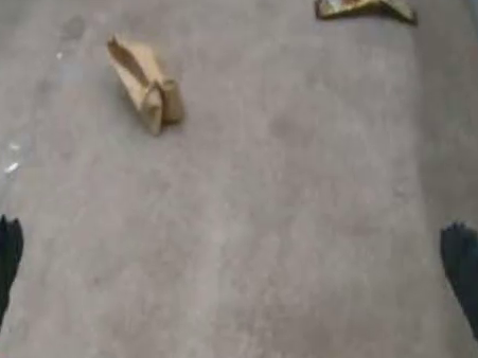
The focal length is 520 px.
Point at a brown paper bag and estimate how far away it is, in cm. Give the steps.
Position in the image: (154, 92)
Opposite edges: (126, 90), (163, 71)
Apparent size = √((163 − 126)² + (90 − 71)²) = 42 px
True size ≈ 6.4 cm
Distance from the camera = focal length × true size / apparent size = 520 × 6.4 / 42 = 79.2 cm
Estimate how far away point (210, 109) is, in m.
0.876
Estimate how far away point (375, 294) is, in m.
0.621
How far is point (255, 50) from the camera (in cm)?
98.6
